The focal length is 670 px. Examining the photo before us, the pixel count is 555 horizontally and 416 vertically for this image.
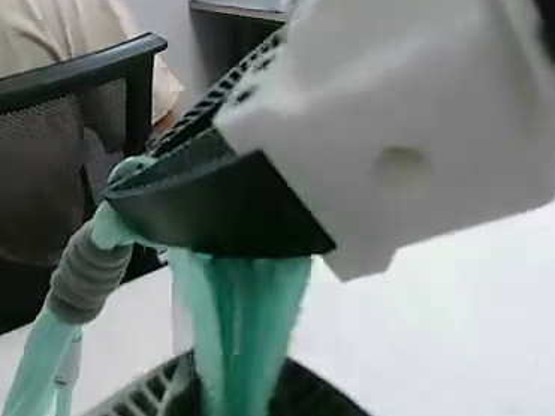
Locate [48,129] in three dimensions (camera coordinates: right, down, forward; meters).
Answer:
(-0.224, -0.077, 0.654)

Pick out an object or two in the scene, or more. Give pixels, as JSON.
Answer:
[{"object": "fabric", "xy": [238, 323]}]

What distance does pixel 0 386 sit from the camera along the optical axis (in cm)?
46.6

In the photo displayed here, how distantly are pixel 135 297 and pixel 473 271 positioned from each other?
10.28 inches

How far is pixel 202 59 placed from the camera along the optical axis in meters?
2.767

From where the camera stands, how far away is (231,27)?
2.791 meters

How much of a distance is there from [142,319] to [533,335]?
0.274 metres

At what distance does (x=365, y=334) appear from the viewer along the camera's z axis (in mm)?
457

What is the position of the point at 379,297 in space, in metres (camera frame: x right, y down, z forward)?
(0.073, 0.064, 0.491)

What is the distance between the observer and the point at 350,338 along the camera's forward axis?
455mm

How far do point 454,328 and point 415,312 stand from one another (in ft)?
0.102

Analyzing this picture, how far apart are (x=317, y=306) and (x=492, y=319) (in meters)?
0.119

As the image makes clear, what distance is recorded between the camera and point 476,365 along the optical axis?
1.350 ft

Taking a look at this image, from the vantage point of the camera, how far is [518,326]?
0.436 metres

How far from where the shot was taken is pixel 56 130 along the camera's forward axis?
65.7 centimetres
